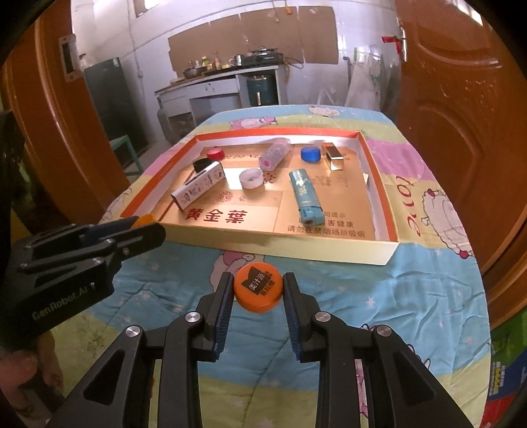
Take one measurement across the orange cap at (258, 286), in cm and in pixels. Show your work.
True span ≈ 3.1 cm
Opposite edges: (258, 261), (258, 313)
Span in the image = 313 - 261 = 52 px
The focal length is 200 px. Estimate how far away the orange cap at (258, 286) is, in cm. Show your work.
Distance from the camera = focal length × true span / span in the image = 200 × 3.1 / 52 = 11.9 cm
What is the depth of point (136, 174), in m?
1.495
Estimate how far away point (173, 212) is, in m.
0.247
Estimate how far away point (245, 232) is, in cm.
16.4
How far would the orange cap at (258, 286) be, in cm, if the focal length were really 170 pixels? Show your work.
Distance from the camera = focal length × true span / span in the image = 170 × 3.1 / 52 = 10.1 cm
